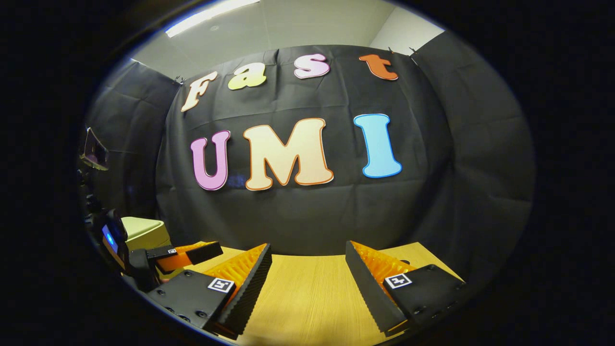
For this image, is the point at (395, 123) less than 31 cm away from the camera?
no
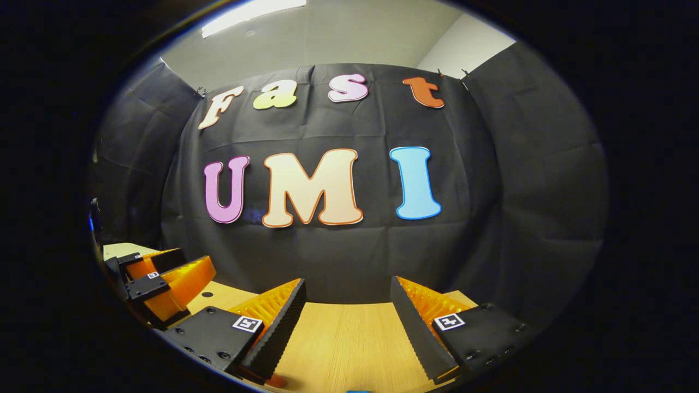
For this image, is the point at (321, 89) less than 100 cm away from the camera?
yes
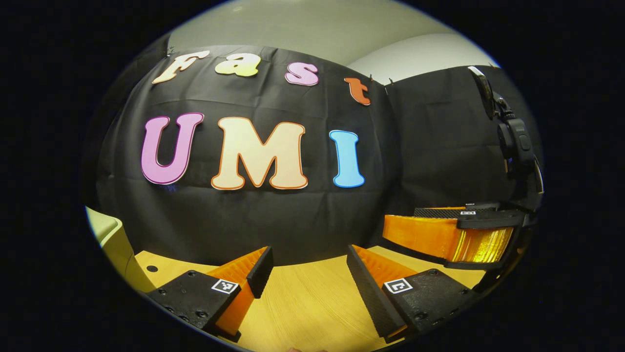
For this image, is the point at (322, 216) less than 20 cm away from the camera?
no
